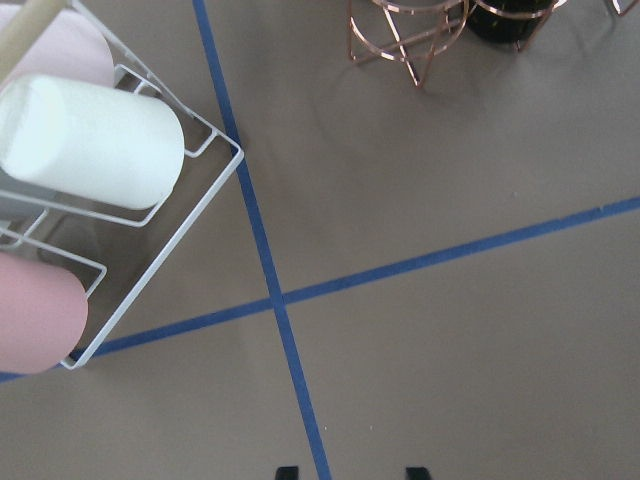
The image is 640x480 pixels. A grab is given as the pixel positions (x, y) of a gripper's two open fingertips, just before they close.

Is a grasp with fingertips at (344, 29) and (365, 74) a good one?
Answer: Yes

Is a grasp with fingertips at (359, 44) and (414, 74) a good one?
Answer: No

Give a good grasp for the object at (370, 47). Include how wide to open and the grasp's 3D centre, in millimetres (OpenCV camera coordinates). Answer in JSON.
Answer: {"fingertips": [[373, 73], [383, 42]], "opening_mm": 27, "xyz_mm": [48, -152, 382]}

